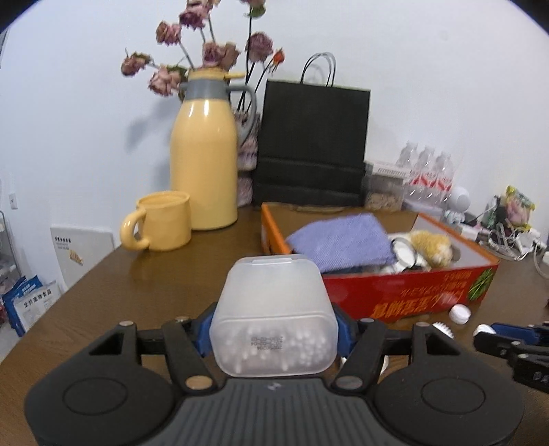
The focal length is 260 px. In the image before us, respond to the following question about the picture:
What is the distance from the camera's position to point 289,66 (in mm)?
564

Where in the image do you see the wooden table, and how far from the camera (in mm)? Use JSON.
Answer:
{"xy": [137, 274], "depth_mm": 320}

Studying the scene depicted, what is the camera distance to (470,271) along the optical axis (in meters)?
0.253

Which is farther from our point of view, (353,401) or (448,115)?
(448,115)

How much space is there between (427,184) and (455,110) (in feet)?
0.913

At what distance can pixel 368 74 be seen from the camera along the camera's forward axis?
0.552 metres

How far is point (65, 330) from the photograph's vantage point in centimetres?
19.9

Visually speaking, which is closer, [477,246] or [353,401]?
[353,401]

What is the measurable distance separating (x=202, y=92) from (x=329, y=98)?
0.290m

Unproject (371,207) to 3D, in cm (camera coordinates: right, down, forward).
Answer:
(23.7, -10.1, 59.2)

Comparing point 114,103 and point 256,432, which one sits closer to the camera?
point 256,432

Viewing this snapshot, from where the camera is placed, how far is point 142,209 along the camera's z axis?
0.353 m

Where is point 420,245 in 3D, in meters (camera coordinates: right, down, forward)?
(0.227, -0.005, 0.354)

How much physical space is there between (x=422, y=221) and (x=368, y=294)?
0.321 m

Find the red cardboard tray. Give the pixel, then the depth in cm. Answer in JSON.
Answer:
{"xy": [405, 295], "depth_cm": 24.1}

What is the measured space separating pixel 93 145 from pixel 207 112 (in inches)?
23.72

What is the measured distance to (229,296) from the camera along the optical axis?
0.119 metres

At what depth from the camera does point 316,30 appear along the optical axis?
507mm

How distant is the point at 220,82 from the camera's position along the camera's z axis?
39.8 centimetres
